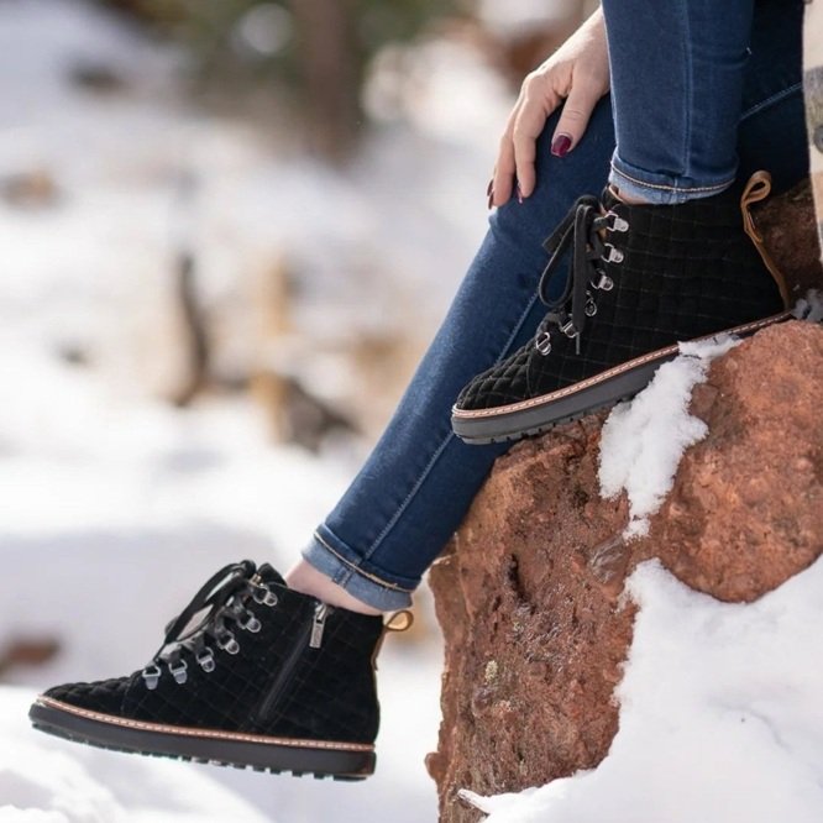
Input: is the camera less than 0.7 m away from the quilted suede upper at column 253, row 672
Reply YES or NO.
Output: NO
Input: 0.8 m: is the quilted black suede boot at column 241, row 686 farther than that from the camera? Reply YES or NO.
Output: YES
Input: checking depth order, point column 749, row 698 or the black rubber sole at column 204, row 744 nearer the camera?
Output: point column 749, row 698
